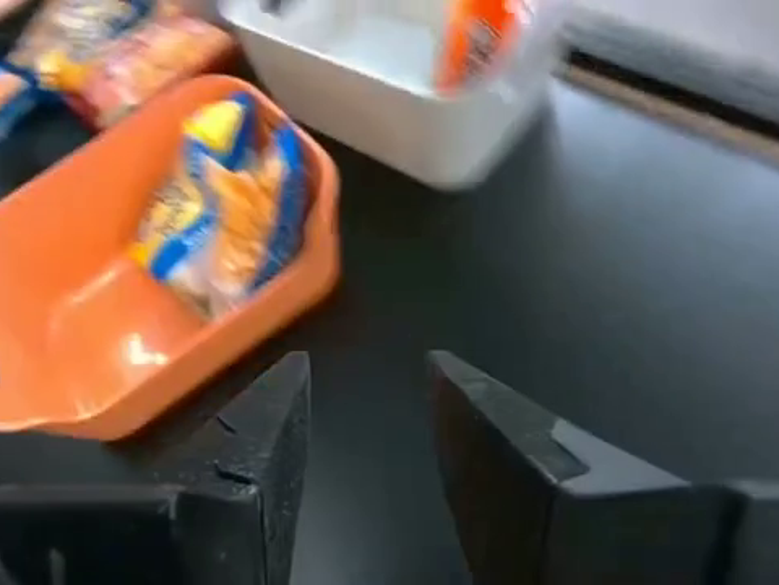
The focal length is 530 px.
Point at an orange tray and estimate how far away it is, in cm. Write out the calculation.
Position in the image: (78, 348)
Endpoints: (62, 161), (209, 378)
Size in the image = sqrt((209 - 62)**2 + (378 - 161)**2) = 262 px
Physical size ~ 15.3 cm
Distance from the camera = focal length * physical size / size in the image = 530 * 15.3 / 262 = 31.0 cm
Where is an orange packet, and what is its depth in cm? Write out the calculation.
Position in the image: (482, 31)
Endpoints: (444, 37), (503, 51)
Size in the image = sqrt((503 - 444)**2 + (51 - 37)**2) = 61 px
Physical size ~ 2.8 cm
Distance from the camera = focal length * physical size / size in the image = 530 * 2.8 / 61 = 24.3 cm
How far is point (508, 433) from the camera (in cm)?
7.2
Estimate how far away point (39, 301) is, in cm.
33.8
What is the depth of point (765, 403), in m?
0.23
